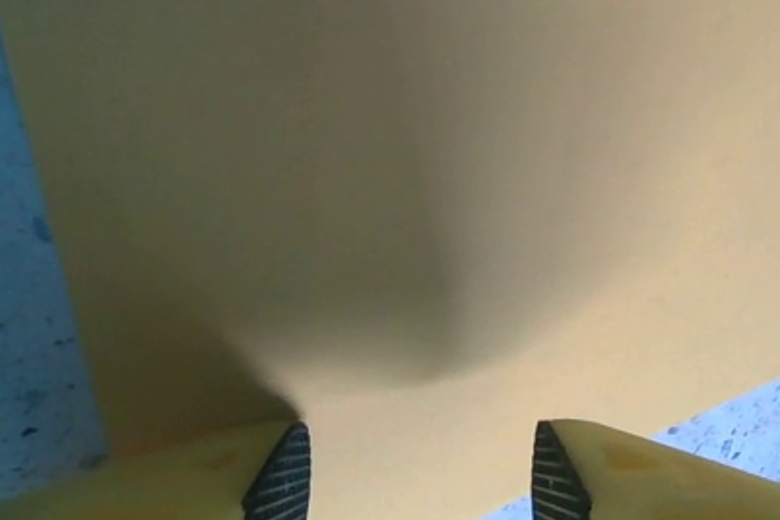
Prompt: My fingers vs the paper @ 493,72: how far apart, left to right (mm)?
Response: right 8 millimeters

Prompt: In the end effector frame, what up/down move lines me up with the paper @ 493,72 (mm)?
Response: up 46 millimeters

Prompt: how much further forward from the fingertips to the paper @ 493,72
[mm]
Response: 9 millimeters

